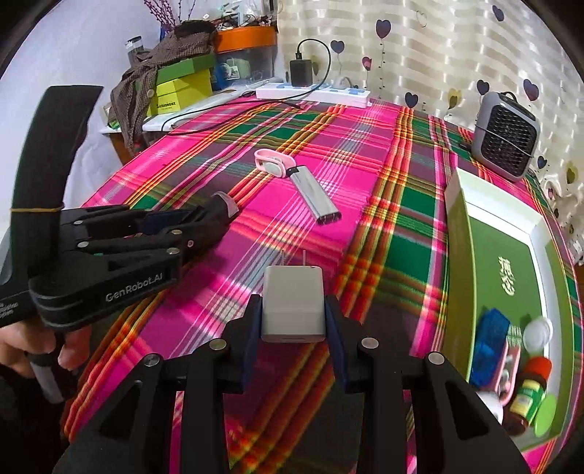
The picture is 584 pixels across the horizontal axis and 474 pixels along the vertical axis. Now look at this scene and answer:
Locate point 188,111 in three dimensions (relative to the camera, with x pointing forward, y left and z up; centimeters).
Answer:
(45.4, 26.1, 34.1)

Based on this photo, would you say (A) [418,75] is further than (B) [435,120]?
Yes

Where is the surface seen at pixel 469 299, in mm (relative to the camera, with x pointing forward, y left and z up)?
(98, -106, -32)

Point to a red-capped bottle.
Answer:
(529, 393)

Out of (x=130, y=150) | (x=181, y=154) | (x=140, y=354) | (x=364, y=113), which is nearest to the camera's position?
(x=140, y=354)

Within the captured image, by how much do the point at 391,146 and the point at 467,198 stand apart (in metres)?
0.13

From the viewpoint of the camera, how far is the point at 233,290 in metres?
0.15

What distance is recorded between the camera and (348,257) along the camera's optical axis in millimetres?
161

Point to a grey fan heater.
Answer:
(505, 134)

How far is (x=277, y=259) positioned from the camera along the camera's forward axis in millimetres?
164

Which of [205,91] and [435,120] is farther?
[205,91]

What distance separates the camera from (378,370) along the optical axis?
61mm

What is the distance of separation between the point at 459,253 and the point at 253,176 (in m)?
0.21

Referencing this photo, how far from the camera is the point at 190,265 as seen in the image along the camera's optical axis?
164mm

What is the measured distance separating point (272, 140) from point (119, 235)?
0.22 meters

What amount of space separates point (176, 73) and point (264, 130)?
38.1 centimetres

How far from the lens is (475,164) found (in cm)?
24.7

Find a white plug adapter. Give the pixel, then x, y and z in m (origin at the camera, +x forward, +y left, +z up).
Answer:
(294, 302), at (0.111, -0.002, -0.029)

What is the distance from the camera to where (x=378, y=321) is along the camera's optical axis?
0.426 feet

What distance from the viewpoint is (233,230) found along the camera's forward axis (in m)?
0.18
